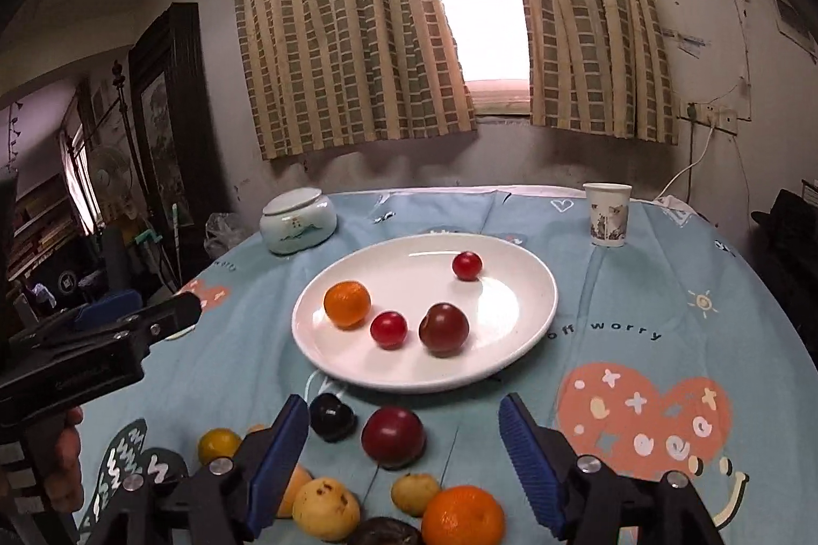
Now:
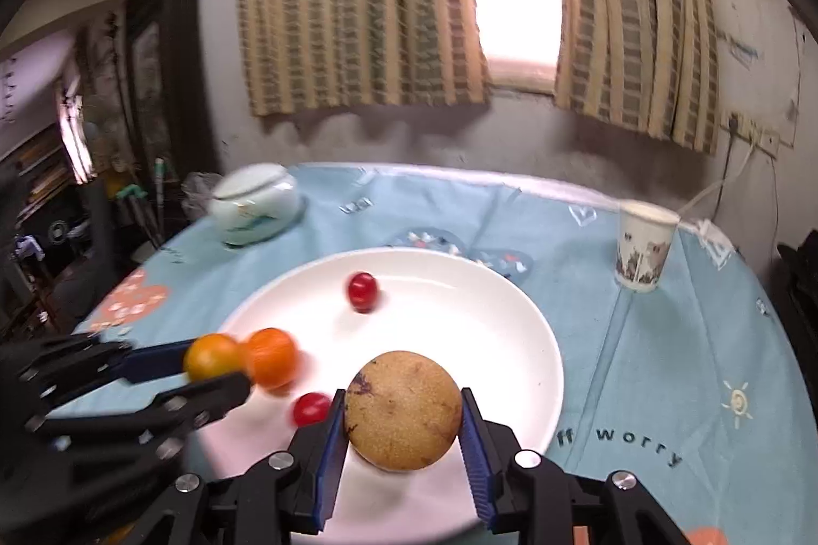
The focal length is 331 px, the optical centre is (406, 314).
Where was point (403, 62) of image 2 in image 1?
[399, 101]
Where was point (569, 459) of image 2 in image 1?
[573, 340]
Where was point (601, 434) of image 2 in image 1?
[595, 325]
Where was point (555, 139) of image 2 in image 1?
[537, 155]
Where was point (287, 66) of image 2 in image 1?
[294, 112]
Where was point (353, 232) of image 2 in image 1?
[385, 234]
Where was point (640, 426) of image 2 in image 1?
[624, 319]
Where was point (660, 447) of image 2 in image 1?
[642, 330]
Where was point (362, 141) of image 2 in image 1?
[368, 176]
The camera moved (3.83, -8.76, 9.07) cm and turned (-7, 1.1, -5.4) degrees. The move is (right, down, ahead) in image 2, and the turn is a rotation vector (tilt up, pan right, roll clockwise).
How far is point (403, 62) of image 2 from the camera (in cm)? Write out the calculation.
In image 1: (399, 101)
Lens distortion: too large to triangulate
Depth by eye ≈ 68.8 cm
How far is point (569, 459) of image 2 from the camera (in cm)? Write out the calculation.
In image 1: (573, 340)
Lens distortion: too large to triangulate
Depth by eye ≈ 17.6 cm
